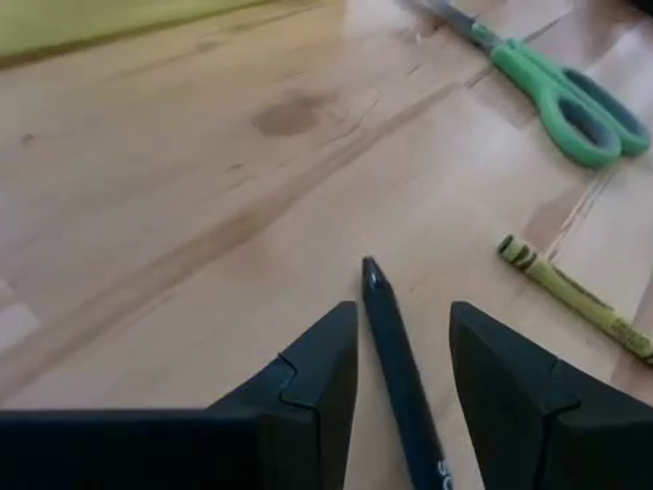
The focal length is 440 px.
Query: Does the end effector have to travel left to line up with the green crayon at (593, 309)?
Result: No
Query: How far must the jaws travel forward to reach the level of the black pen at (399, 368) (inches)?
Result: 0.6 inches from the fingertips.
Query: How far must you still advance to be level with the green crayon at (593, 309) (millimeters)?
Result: Approx. 58 millimeters.
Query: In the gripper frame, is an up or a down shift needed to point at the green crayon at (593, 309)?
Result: You'd move down.
